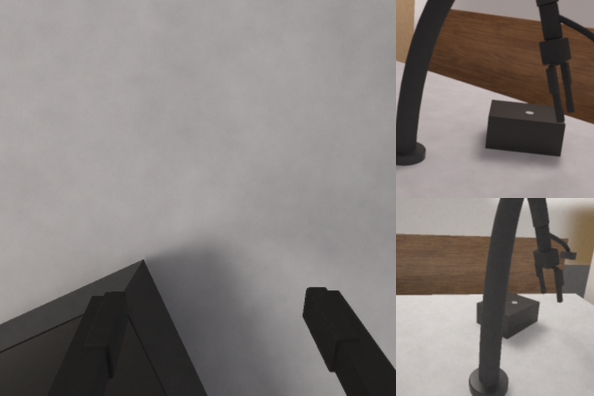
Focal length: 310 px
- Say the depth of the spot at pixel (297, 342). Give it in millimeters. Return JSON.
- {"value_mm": 251}
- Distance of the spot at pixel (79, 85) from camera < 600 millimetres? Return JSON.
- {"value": true}
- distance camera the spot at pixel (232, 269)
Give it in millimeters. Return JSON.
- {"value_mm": 247}
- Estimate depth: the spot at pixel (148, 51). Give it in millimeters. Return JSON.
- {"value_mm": 237}
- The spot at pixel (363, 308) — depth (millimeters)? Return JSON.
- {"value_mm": 251}
